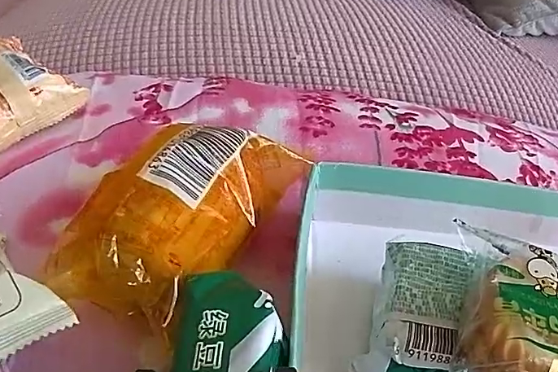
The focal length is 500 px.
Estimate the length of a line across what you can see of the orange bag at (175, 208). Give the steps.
Real size: about 8.5 cm
Edge pixels: (94, 302), (244, 130)
Apparent size = sqrt((244 - 94)^2 + (302 - 130)^2) = 228 px
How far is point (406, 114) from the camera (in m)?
0.274
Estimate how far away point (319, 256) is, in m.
0.200
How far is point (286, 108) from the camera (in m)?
0.276
